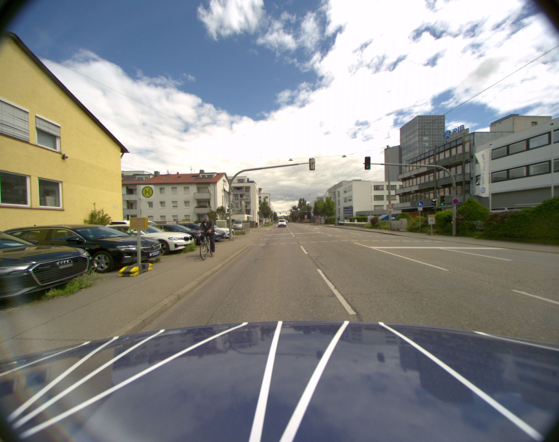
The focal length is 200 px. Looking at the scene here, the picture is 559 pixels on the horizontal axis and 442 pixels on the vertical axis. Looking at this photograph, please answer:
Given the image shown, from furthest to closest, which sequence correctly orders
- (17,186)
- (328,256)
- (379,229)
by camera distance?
(379,229) > (17,186) > (328,256)

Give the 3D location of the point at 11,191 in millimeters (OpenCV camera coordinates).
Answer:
(-15914, -1893, 11610)

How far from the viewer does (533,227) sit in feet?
35.0

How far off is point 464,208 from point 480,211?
0.92m

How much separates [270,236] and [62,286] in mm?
17656

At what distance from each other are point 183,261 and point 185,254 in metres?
1.35

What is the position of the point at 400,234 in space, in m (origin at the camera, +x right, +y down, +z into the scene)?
(12.15, 1.15, 19.92)

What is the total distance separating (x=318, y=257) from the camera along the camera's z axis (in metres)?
8.99

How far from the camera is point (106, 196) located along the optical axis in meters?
14.9

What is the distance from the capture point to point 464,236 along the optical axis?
14.5 meters

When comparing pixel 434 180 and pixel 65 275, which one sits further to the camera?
pixel 434 180

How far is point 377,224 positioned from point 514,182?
20.2 metres

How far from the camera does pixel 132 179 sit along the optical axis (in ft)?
130

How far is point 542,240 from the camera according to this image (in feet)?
34.3

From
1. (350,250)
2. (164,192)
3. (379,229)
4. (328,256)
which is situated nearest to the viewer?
(328,256)

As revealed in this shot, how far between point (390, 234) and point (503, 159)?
25.4 meters

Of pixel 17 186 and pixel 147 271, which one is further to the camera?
pixel 17 186

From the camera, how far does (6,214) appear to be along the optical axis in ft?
30.2

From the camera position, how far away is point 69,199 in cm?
1209

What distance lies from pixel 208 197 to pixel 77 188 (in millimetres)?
24031

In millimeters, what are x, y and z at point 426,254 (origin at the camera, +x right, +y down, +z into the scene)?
(6573, 1427, 8852)

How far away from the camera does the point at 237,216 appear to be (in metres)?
54.9

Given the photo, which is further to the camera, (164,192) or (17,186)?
(164,192)
